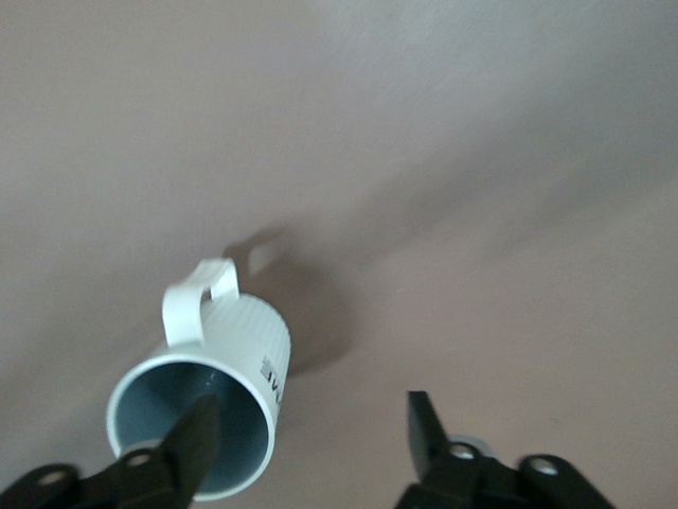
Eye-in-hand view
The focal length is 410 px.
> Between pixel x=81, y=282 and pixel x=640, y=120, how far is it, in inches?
approx. 14.9 inches
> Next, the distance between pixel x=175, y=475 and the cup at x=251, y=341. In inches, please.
approx. 3.6 inches
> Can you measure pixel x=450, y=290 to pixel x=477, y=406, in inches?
approx. 3.8 inches
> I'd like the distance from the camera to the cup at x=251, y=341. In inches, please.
approx. 8.0 inches
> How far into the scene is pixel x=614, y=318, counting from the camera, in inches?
approx. 11.3 inches
